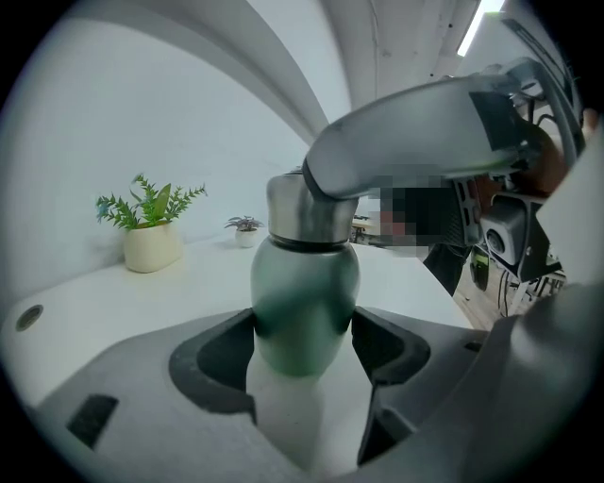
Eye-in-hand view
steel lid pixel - (304, 212)
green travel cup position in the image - (304, 293)
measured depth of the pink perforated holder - No pink perforated holder visible.
